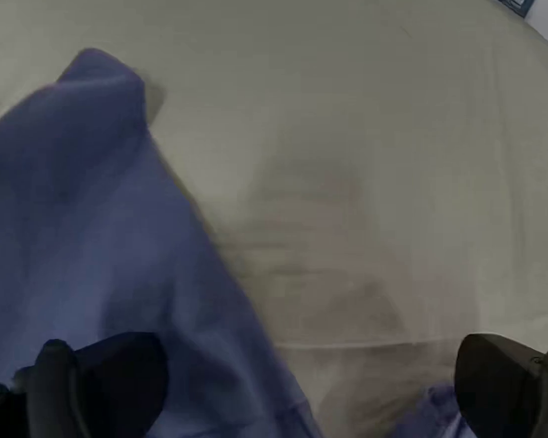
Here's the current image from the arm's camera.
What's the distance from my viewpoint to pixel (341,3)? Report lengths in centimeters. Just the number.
20.8

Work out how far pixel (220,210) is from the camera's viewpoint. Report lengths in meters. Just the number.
0.117

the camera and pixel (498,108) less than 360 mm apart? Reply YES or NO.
YES

